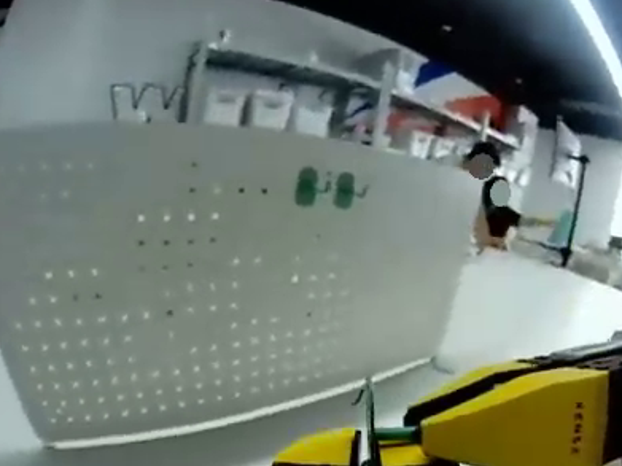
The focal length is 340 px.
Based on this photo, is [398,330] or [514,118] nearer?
[398,330]

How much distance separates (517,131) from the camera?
13.094 feet

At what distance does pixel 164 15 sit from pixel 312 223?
275.0 centimetres

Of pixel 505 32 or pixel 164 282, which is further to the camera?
pixel 505 32

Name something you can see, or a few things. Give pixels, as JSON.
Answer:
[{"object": "thin green wire hook", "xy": [390, 434]}]

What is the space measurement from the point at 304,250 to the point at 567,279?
5.288 feet

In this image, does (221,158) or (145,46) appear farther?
(145,46)

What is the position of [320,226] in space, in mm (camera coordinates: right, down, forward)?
(11, -8, 403)

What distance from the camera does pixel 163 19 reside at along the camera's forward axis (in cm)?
213.3

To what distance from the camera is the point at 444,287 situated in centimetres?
56.1

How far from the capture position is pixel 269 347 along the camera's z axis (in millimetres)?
410

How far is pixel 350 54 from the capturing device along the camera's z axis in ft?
9.732

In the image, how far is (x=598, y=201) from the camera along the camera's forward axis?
3682mm

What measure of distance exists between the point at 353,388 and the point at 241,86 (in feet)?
8.414

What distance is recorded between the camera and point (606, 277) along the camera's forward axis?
210.3 cm

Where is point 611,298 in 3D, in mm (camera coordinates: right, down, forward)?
(1393, 269, 1096)

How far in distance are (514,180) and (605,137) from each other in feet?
5.984

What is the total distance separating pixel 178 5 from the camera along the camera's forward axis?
7.041 feet
